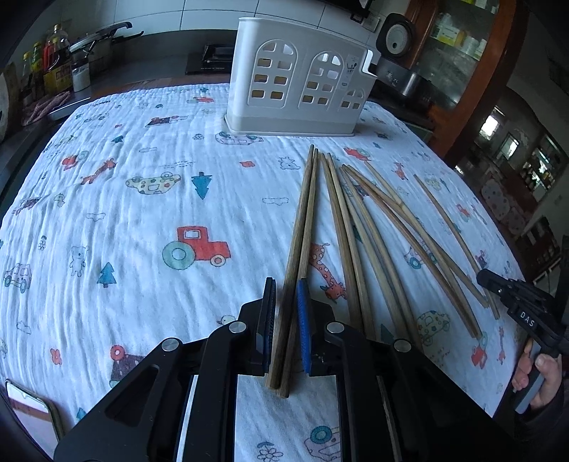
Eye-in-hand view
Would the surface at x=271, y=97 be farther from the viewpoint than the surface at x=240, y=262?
yes

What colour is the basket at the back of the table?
White or light grey

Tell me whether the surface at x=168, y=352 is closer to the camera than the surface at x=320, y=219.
yes

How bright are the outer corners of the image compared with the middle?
Darker than the middle

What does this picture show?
Black gripper fingers reach over several thin wooden sticks lying on a patterned cloth, with a plastic basket behind them and a hand holding another black device at the right.

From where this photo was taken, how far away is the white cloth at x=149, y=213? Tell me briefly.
In this image, the depth of the white cloth at x=149, y=213 is roughly 14.5cm.

